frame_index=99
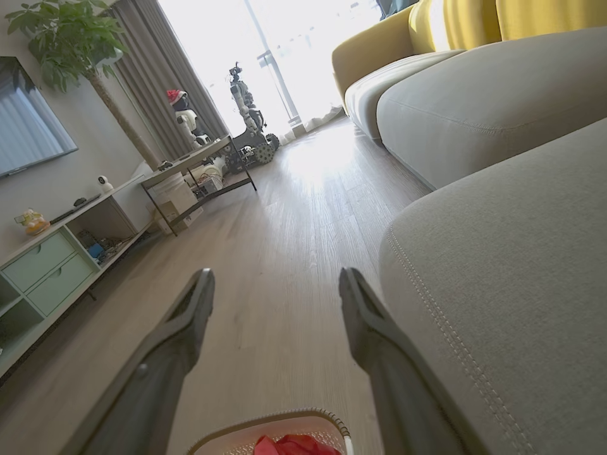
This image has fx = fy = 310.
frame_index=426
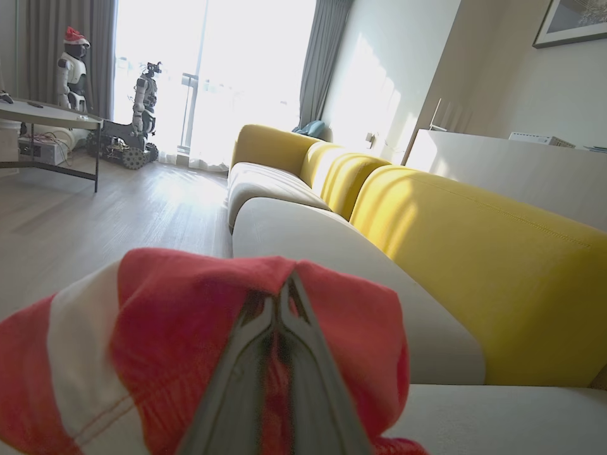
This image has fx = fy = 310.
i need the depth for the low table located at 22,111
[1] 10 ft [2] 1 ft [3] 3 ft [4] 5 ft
4

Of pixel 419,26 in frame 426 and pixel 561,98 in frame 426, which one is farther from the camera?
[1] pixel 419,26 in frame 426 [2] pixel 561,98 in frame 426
1

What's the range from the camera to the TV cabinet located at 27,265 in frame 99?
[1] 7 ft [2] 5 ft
2

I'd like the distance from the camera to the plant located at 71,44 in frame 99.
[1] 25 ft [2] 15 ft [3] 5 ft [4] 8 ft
4

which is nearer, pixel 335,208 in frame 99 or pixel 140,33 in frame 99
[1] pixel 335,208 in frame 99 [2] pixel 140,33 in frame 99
1

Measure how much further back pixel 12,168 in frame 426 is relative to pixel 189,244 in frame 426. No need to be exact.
1 ft.

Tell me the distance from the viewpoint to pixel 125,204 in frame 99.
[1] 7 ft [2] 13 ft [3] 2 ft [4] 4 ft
1

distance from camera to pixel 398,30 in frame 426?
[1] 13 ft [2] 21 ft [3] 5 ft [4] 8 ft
4

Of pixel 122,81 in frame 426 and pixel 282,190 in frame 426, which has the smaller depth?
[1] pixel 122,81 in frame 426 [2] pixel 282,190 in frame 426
2

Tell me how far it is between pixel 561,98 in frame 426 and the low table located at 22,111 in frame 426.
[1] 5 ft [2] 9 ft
2

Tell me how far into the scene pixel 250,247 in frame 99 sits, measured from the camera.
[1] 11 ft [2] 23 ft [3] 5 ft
3

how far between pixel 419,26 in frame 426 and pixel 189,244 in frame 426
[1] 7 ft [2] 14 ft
1

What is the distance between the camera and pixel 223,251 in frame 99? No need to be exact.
6 ft.

